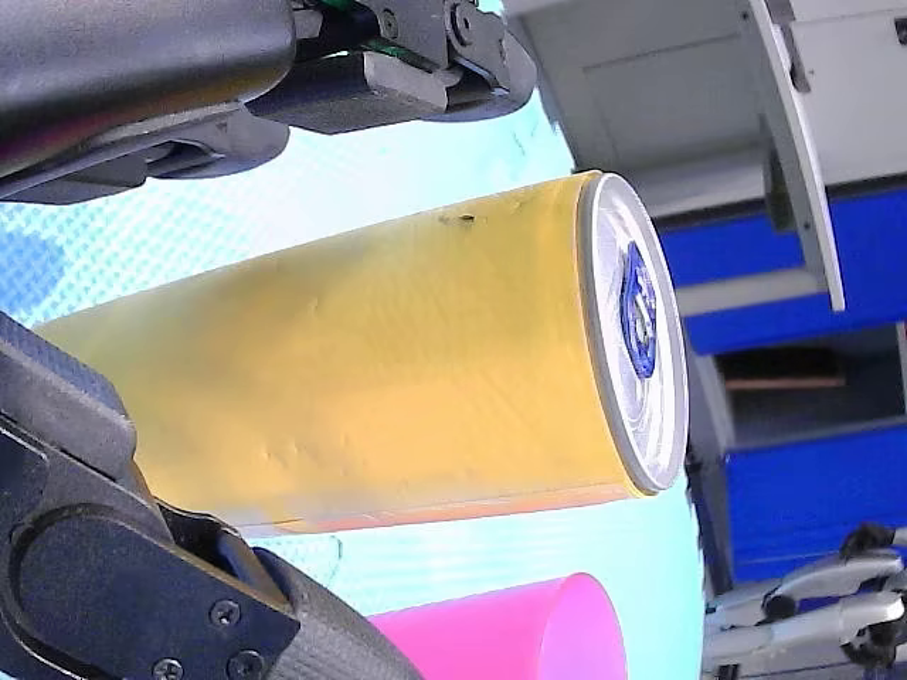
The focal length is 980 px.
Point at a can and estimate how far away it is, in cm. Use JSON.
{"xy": [474, 357], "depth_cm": 14.3}
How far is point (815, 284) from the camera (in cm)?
183.8
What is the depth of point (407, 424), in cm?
15.1
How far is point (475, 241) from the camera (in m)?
0.15
